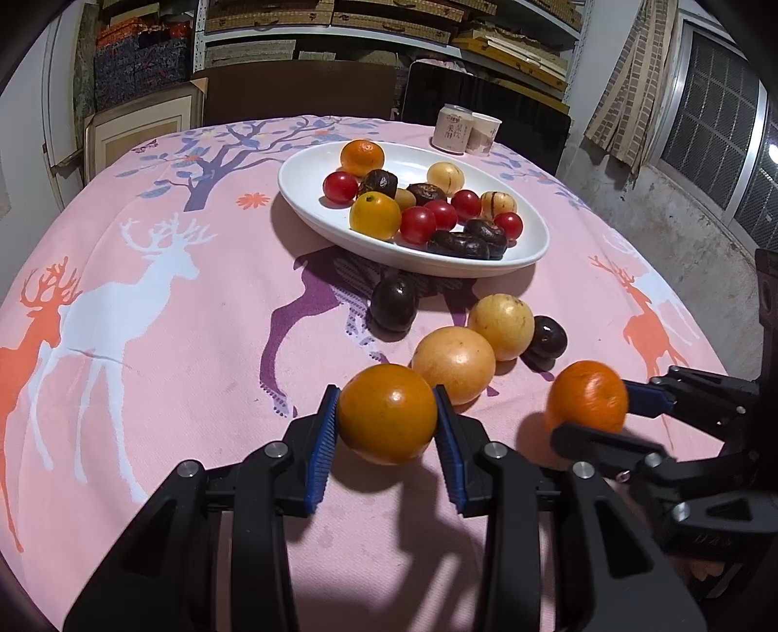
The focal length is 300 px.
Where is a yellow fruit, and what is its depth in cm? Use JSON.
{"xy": [387, 409], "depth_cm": 9.4}
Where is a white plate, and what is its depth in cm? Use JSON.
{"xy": [301, 176], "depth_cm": 25.2}
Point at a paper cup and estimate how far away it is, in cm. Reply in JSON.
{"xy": [485, 126], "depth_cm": 45.6}
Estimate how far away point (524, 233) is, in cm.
26.5
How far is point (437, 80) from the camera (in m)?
0.97
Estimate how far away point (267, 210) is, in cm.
24.0
